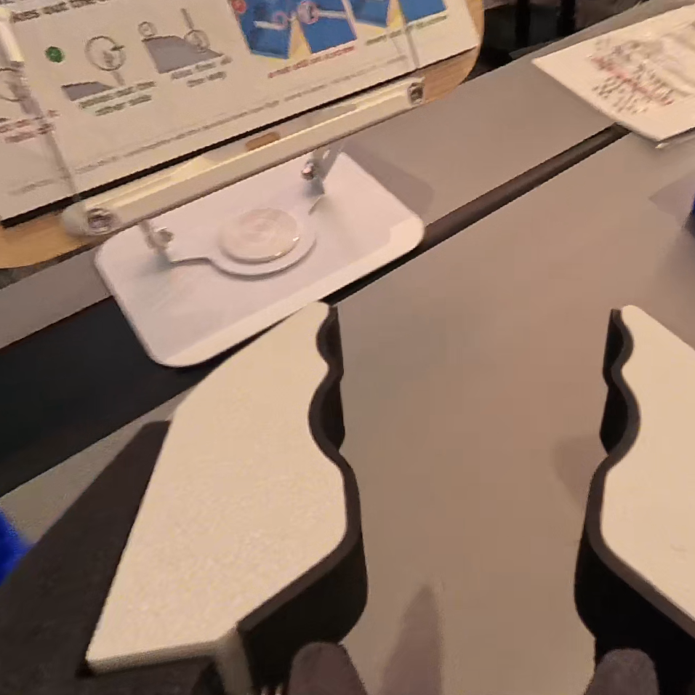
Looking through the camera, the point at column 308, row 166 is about 519 mm away.
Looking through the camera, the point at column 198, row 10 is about 316 mm away.
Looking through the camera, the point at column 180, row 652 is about 66 mm away.
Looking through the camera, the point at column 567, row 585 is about 298 mm away.
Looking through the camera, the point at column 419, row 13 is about 352 mm away.
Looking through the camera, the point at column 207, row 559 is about 75 mm away.
